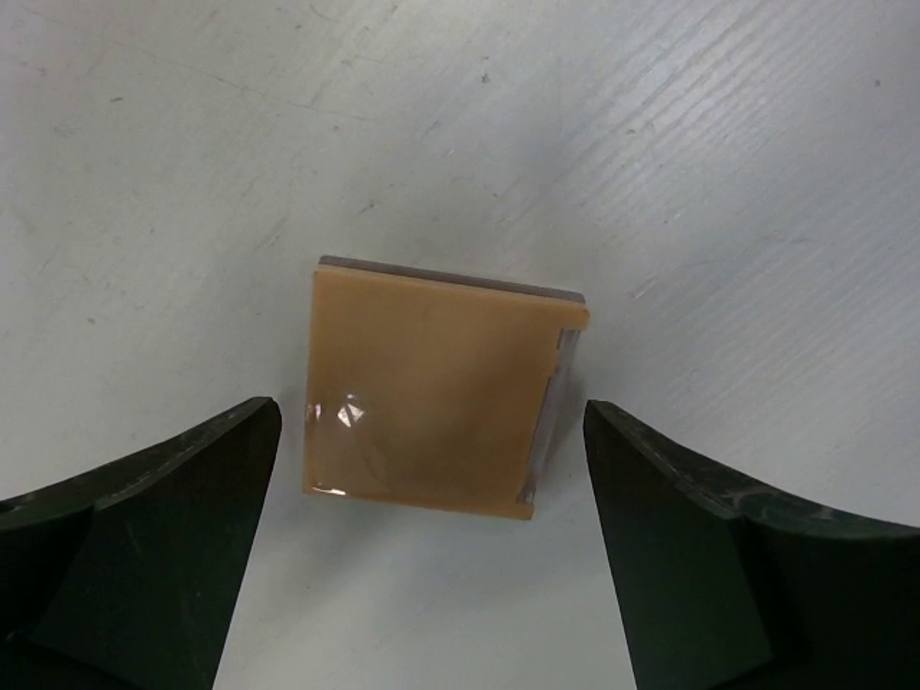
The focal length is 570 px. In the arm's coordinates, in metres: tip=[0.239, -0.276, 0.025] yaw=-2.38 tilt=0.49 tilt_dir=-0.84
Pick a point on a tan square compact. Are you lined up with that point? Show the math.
Tan square compact: pixel (439, 370)
Going straight down, the gripper lands at: (429, 409)
Offset right in the image ≈ 0.003 m
Offset up in the image ≈ 0.011 m
Image right, in the arm's axes = (cos(yaw), sin(yaw)) = (cos(-2.38), sin(-2.38)) = (-0.724, -0.690)
Image up, in the arm's axes = (-sin(yaw), cos(yaw)) = (0.690, -0.724)
Move = offset right · image right + offset up · image up = 0.003 · (-0.724, -0.690) + 0.011 · (0.690, -0.724) = (0.005, -0.010) m
Goal = tip + move = (0.239, -0.276) + (0.005, -0.010) = (0.244, -0.286) m
Distance to move = √(0.005² + (-0.010)²) = 0.011 m
Lined up (within 0.02 m)? 0.011 < 0.02, so yes
